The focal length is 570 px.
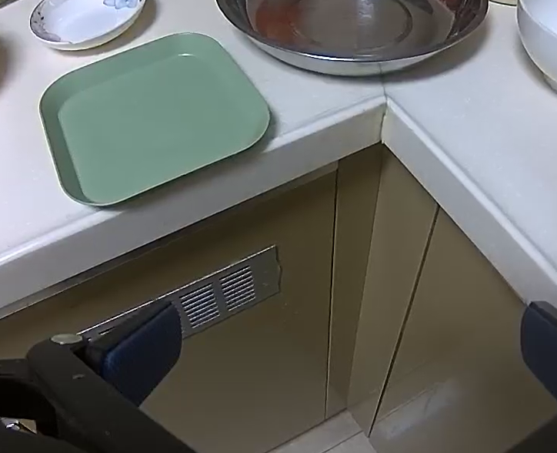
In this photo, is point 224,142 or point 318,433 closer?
point 224,142

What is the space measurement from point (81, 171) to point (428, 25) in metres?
0.291

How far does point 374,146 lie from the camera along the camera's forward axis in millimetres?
430

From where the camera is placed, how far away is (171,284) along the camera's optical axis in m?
0.443

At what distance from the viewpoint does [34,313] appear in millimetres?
386

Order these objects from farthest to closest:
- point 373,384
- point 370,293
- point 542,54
point 373,384
point 370,293
point 542,54

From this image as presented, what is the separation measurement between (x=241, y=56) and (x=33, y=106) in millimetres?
168

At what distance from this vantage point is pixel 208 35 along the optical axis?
44.8cm

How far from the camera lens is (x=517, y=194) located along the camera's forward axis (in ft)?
1.119

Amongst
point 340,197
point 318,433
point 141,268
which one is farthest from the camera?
point 318,433

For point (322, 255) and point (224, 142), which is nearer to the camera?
point (224, 142)

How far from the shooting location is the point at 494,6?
0.461 m

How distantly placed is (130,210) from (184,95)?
99 millimetres

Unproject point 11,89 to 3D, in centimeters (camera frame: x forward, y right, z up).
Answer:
(42.3, -22.0, 10.4)

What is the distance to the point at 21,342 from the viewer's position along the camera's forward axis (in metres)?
0.404

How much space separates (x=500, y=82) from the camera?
40.2 centimetres

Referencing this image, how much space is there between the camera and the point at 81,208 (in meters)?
0.353

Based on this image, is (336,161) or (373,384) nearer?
(336,161)

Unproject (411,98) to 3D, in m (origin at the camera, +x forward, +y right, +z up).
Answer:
(0.393, 0.094, 0.091)

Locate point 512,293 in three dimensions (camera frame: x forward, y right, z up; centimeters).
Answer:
(36.9, 15.9, -4.8)

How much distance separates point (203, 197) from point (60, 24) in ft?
0.767

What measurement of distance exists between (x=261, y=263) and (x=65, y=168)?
0.190 meters

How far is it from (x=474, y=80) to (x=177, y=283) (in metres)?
0.276
